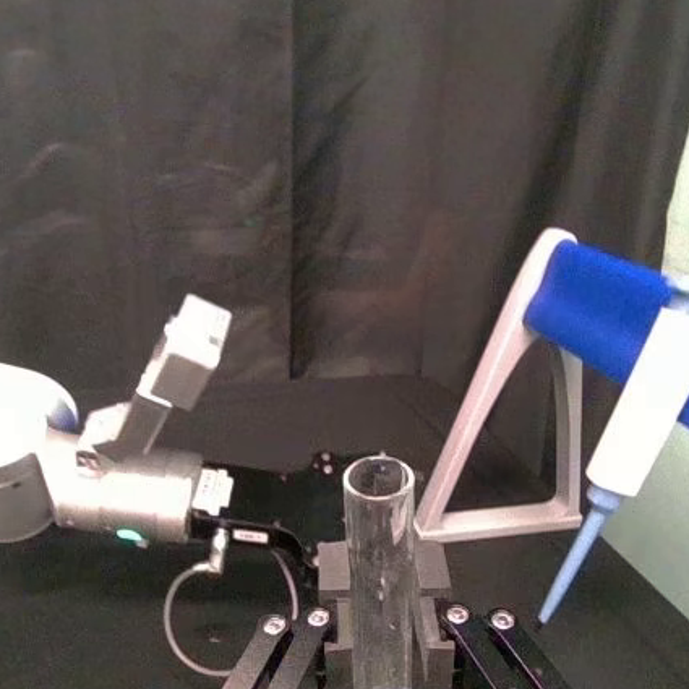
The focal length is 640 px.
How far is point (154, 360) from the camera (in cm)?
31.2
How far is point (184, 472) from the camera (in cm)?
39.0
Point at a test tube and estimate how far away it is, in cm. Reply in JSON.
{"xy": [378, 482], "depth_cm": 14.4}
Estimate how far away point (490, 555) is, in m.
0.555
